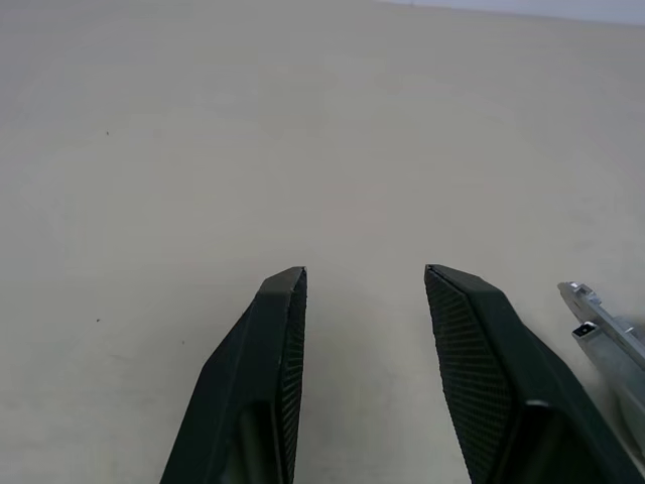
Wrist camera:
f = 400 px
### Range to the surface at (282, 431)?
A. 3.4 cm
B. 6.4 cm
B.

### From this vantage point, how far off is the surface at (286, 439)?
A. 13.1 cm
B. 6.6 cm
B.

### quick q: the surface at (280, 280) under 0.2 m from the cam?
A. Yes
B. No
A.

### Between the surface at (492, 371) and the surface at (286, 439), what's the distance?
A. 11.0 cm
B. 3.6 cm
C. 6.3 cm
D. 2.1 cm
B.

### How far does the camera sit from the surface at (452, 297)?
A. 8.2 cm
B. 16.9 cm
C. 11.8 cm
A.

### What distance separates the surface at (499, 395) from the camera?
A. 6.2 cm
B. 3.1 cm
A.

